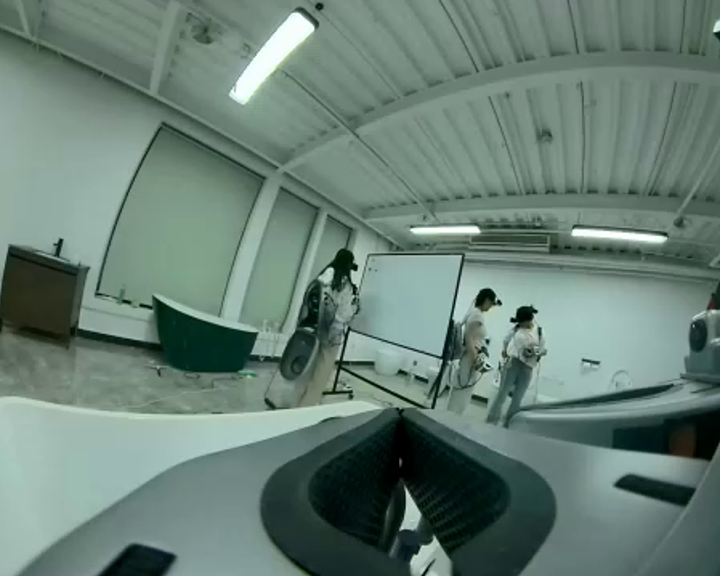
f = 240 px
[request] The whiteboard at (406, 307) is how far from the point at (324, 119)?
[reply] Approx. 288 cm.
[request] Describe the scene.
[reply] A wide-angle view shows a bright room with white walls, a ribbed ceiling and long ceiling lights. Three people wearing headgear stand around a board on a stand, and a dark green bathtub sits near the covered windows on the left. Gripper parts in grey and black fill the bottom of the view.
[request] Which sits in front relative to the camera, the whiteboard at (406, 307) or the point at (376, 206)?
[reply] The whiteboard at (406, 307).
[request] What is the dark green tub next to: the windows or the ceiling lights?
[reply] The windows
[request] Is the point at (324, 119) set back farther from the camera than the point at (295, 347)?
[reply] Yes.
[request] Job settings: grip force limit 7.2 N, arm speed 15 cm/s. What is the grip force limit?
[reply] 7.2 N
[request] Tell me which of the point at (446, 260) and the point at (236, 194) sits nearer to the lens.
[reply] The point at (446, 260).
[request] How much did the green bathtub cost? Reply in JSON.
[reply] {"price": null, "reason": "The photo can't show what the bathtub cost."}
